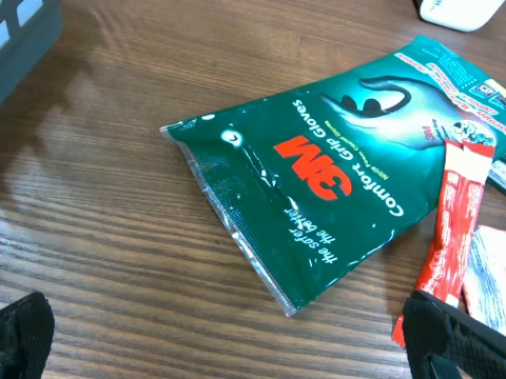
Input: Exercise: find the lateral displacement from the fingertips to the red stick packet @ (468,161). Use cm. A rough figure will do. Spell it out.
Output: right seventeen centimetres
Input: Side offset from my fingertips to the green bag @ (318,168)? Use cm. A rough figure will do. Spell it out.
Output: right six centimetres
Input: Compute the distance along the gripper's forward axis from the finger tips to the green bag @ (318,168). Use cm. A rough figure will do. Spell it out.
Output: fourteen centimetres
